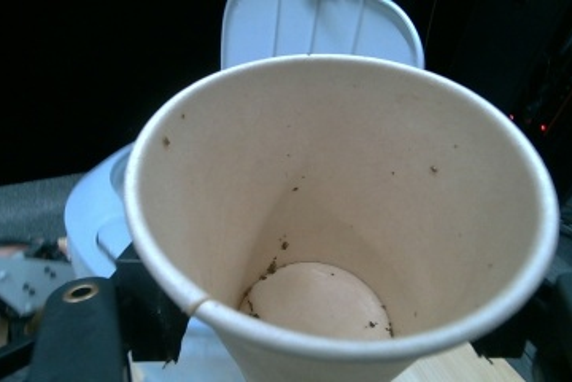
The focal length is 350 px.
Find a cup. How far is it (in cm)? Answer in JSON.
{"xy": [326, 167], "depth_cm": 12.8}
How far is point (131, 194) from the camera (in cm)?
6.3
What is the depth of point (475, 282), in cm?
7.5
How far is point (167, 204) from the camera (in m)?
0.077
